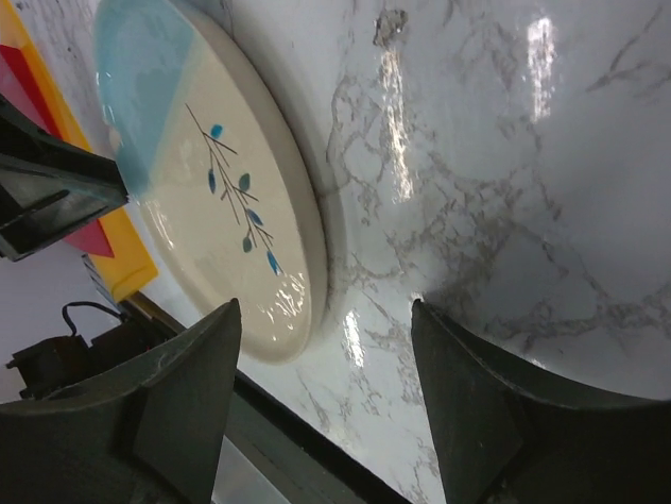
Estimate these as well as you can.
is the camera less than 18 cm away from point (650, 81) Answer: Yep.
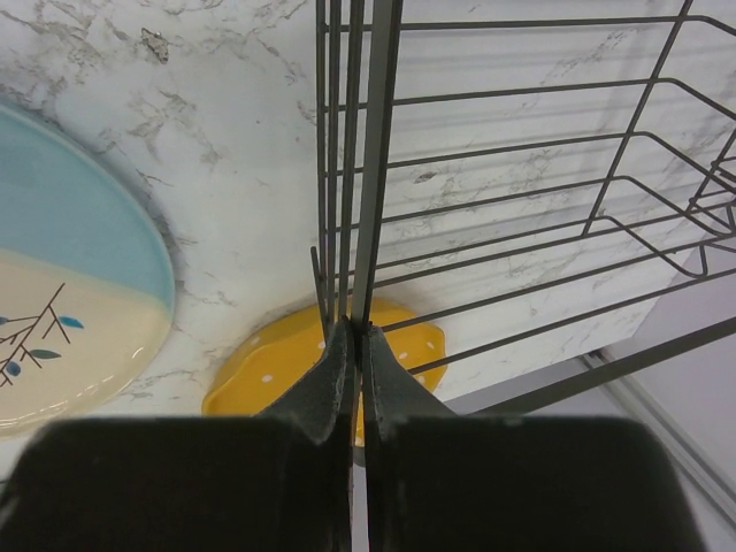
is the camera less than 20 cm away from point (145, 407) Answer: Nope.
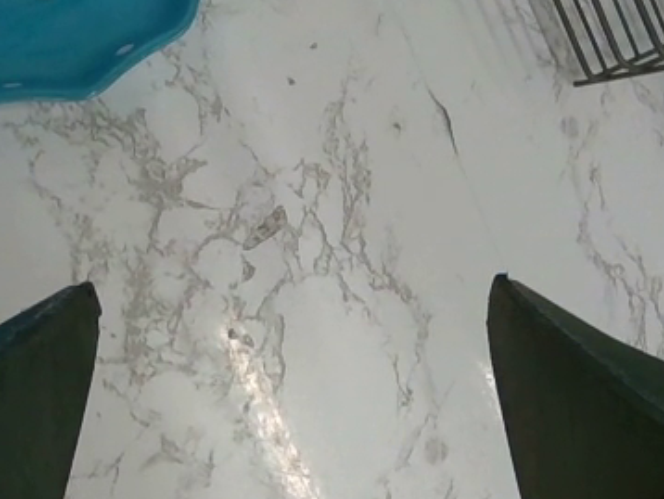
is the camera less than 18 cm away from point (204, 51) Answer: Nope.
